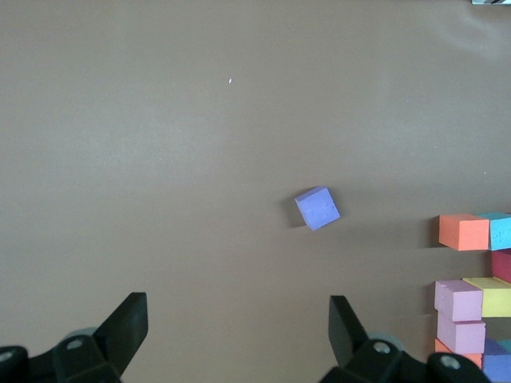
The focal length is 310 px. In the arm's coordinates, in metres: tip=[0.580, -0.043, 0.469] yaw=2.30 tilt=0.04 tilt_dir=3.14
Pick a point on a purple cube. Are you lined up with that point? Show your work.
Purple cube: pixel (316, 205)
Going straight down, the gripper lands at: (248, 211)
Error right in the picture ≈ 0.129 m
Error up in the picture ≈ 0.015 m
Picture right, in the arm's axes = (cos(yaw), sin(yaw)) = (cos(2.30), sin(2.30)) = (-0.666, 0.746)
Picture up, in the arm's axes = (-sin(yaw), cos(yaw)) = (-0.746, -0.666)
Move = error right × picture right + error up × picture up = 0.129 × (-0.666, 0.746) + 0.015 × (-0.746, -0.666) = (-0.097, 0.086) m
Target = tip + move = (0.580, -0.043) + (-0.097, 0.086) = (0.483, 0.043) m
Distance to move = √((-0.097)² + 0.086²) = 0.130 m
Lined up (within 0.02 m)? 0.130 ≥ 0.02, so no
